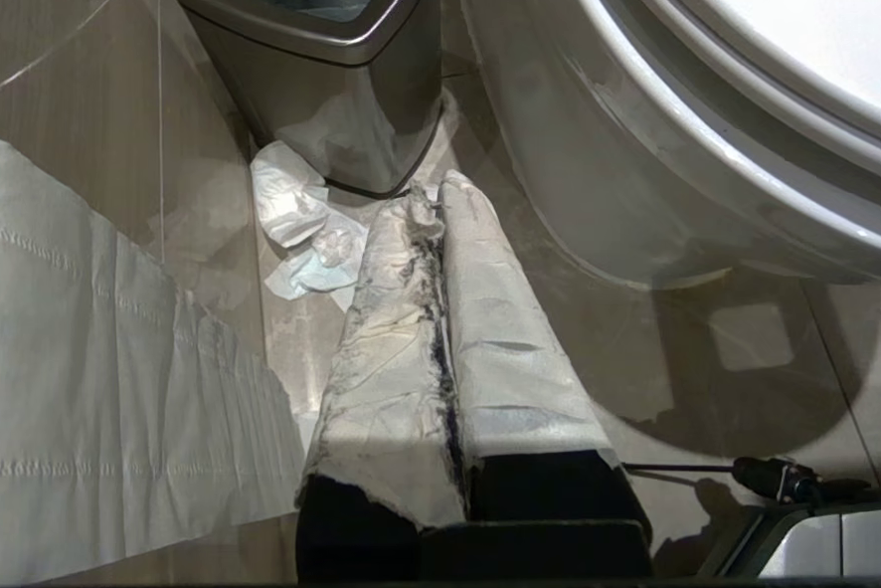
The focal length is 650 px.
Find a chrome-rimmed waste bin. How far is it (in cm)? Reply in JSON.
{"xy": [322, 25], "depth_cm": 52.7}
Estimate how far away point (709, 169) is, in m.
0.329
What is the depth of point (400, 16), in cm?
55.4
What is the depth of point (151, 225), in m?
0.430
